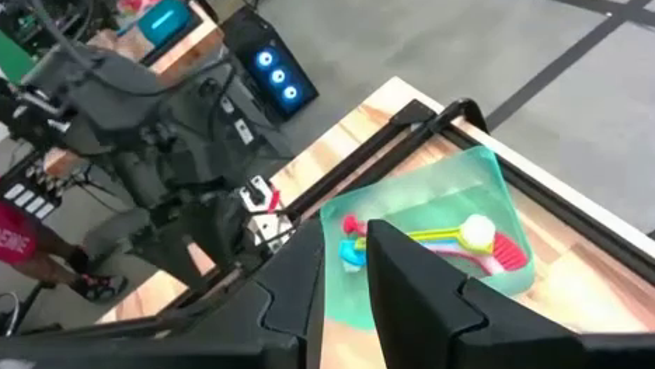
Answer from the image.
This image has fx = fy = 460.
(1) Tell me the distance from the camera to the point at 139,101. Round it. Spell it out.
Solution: forty-one centimetres
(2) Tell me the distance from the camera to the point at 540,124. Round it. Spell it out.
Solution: one hundred sixty-nine centimetres
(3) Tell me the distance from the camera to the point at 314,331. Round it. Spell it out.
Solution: eight centimetres
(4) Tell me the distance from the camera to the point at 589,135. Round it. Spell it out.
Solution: one hundred fifty-seven centimetres
